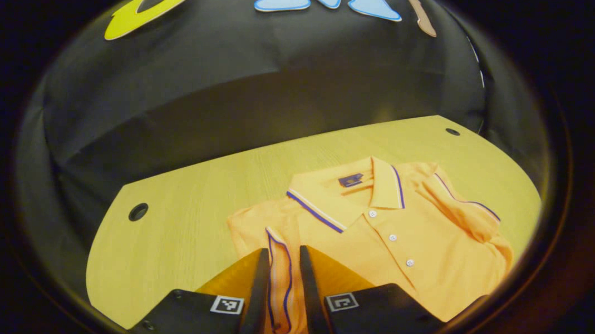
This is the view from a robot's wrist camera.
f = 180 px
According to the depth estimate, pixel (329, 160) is 32 cm from the camera.
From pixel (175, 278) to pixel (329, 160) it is 32 cm.
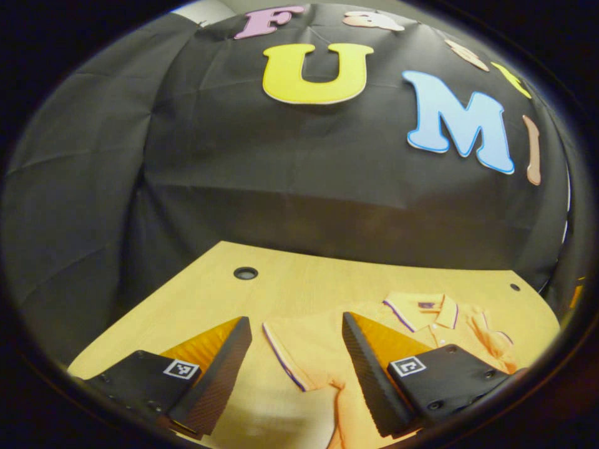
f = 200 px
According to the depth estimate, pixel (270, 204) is 56 cm from the camera.
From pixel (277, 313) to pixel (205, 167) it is 53 cm.
